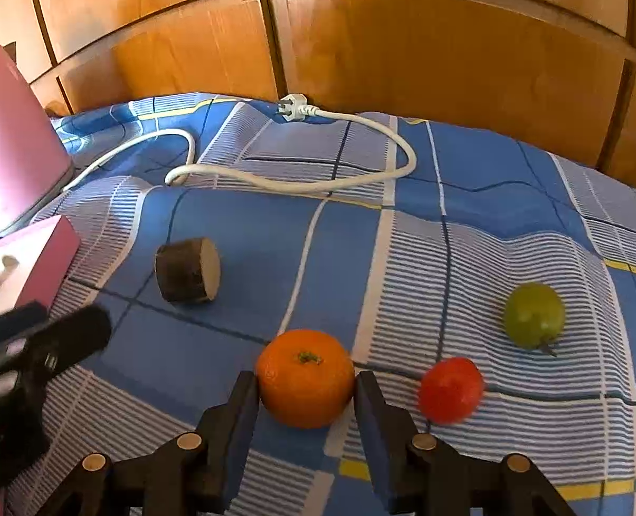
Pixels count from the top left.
Looking at this photo, is the spot at (x=543, y=109) or the spot at (x=87, y=83) farther from where the picture was taken?
the spot at (x=87, y=83)
What is the depth value of the spot at (x=117, y=285), in centimeters? Spell it out.
eighteen centimetres
depth from camera for the spot at (x=206, y=413)
[centimeters] Spell it out.
eight centimetres
Do you think the spot at (x=550, y=222) or the spot at (x=495, y=395) is closer to the camera?
the spot at (x=495, y=395)
Estimate how far from the lens the spot at (x=324, y=302) is. [centimeters] Spell it out.
sixteen centimetres
how far between the spot at (x=543, y=109) and the spot at (x=206, y=413)
[centimeters] Spell it out.
thirty-eight centimetres
